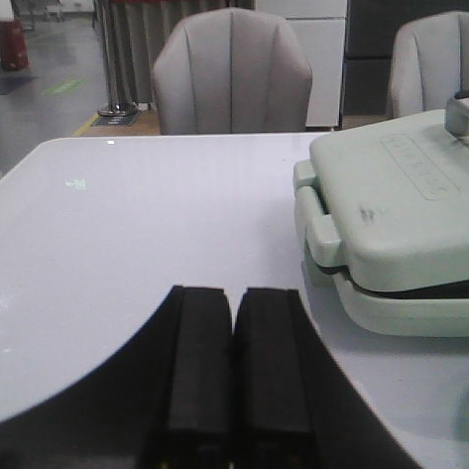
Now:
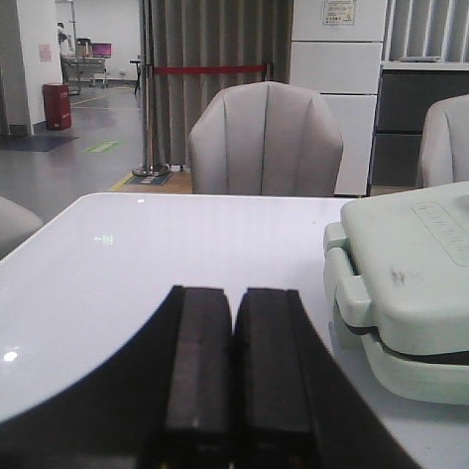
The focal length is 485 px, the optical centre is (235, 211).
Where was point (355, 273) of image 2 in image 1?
[325, 212]
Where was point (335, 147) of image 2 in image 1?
[304, 77]
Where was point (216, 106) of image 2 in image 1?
[178, 38]
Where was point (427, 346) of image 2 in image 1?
[397, 283]
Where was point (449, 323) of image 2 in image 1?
[418, 259]
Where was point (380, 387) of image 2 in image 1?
[352, 322]
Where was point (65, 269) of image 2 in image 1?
[29, 222]
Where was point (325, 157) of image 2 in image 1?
[295, 88]
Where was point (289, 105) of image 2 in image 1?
[255, 34]
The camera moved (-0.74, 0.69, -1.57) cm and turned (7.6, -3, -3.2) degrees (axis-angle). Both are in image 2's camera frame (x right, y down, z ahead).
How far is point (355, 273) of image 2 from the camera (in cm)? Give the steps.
Same point in image 1: (325, 212)
Lens distortion: small
Without the rotation = (325, 212) rotated by (-7.6, 3, 3.2) degrees = (351, 283)
Shift in y = 283 - 273 = 10 px
Pixels from centre = 283 - 211 = 72 px
Depth = (focal length * move down - pixels from centre * move ahead) / shift = (485 * 0.69 - 72 * (-1.57)) / 10 = (334.65 - (-113.04)) / 10 = 447.69 / 10 = 44.8 cm
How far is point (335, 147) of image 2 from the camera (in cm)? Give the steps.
Same point in image 1: (304, 77)
Lens distortion: small
Without the rotation = (304, 77) rotated by (-7.6, 3, 3.2) degrees = (333, 148)
Shift in x = 333 - 335 = -2 px, too small to triangulate
Estimated depth: about 147.9 cm
